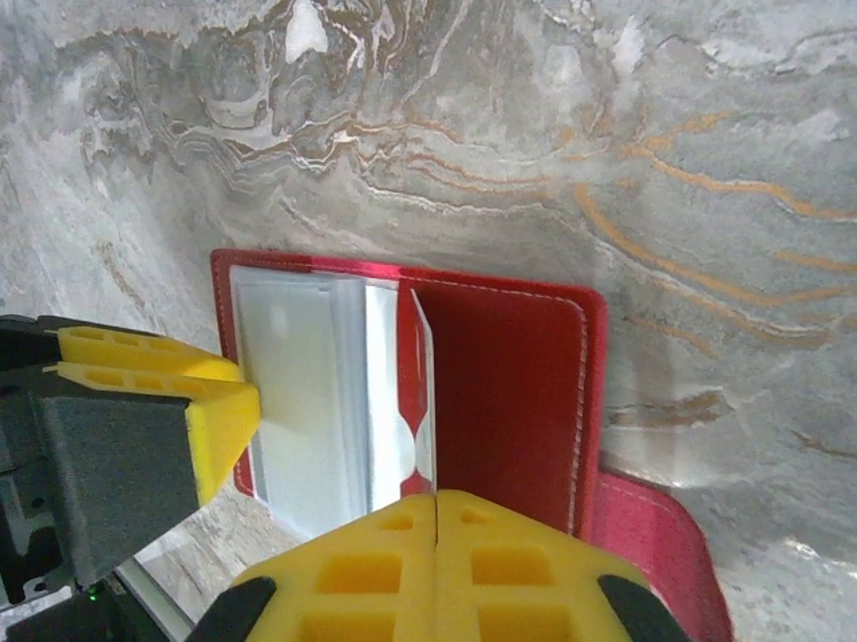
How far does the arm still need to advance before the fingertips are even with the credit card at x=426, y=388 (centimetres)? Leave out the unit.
4.3
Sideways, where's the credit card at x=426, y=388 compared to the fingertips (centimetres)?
left 0.2
